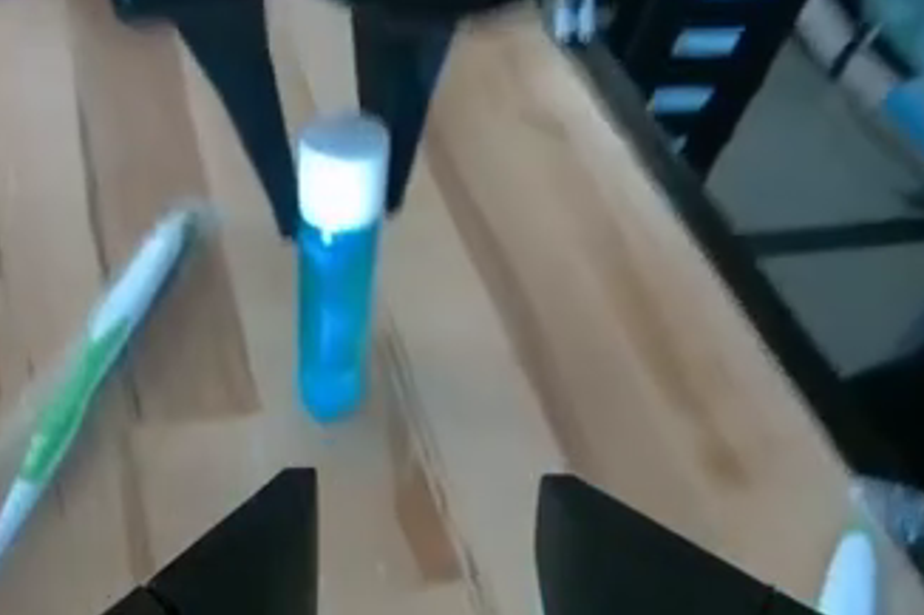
Question: Ignore everything else; how wide is the small blue bottle (centimeters)? Roughly is fine.
Answer: Maybe 2 cm.

Question: camera to the small blue bottle distance pls
I need it in centimeters. Roughly is fine.
Answer: Roughly 22 cm.

